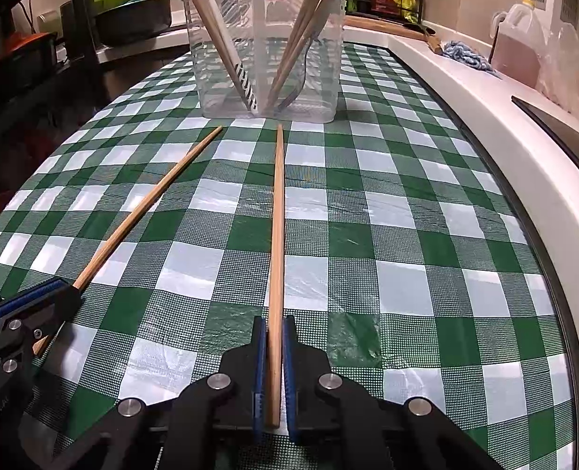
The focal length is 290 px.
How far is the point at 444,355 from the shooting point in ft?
0.389

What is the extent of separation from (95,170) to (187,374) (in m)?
0.214

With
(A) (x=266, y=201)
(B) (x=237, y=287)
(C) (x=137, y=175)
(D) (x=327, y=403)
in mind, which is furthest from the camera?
(C) (x=137, y=175)

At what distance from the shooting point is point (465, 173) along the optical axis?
22.5 centimetres

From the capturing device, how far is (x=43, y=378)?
9.6 centimetres

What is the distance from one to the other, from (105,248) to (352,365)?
158mm

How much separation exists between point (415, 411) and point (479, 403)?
0.076m

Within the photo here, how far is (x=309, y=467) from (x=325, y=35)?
0.299m

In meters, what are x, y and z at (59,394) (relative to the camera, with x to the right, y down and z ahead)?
(-0.114, 0.077, 0.092)

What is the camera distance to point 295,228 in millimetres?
172

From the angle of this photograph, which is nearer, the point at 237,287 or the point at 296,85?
the point at 237,287

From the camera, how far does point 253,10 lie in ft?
0.652

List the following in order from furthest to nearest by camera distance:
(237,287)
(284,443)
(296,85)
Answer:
(296,85) → (237,287) → (284,443)

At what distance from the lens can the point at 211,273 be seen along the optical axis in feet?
0.487

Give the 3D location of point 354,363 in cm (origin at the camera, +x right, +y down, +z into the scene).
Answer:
(3.0, 5.7, 11.8)

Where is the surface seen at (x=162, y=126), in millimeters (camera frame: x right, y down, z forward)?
(-133, -119, 272)

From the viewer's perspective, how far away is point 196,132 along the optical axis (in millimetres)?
257

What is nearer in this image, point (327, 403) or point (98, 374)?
point (327, 403)

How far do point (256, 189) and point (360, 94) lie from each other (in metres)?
0.235

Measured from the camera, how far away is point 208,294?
140 mm

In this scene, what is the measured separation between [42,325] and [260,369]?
11.1cm

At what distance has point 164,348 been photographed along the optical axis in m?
0.118
